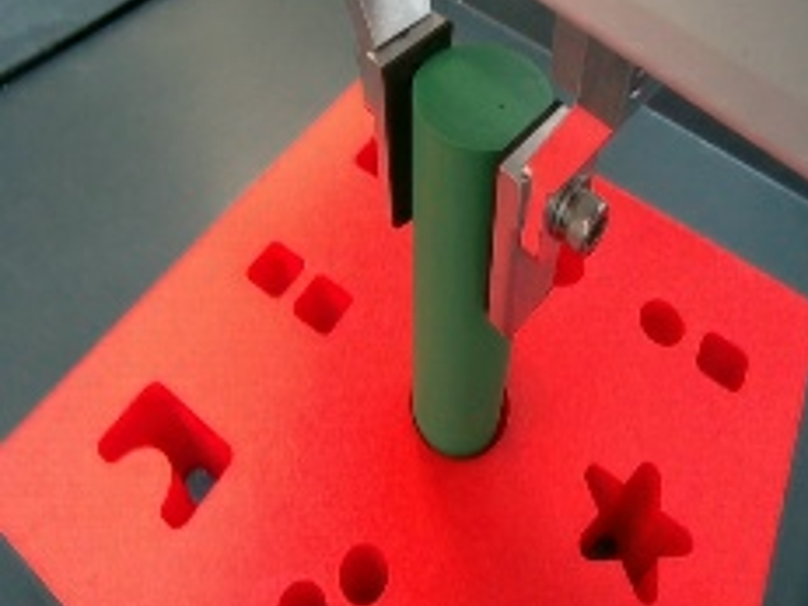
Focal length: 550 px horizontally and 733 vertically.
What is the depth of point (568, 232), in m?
0.110
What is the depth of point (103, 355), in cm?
20.0
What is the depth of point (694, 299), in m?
0.225
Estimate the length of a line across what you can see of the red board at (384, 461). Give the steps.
Physical span ≈ 24.9 cm
Edge pixels: (55, 392), (770, 544)
Span in pixels = √((770 − 55)² + (544 − 392)²) = 731 px
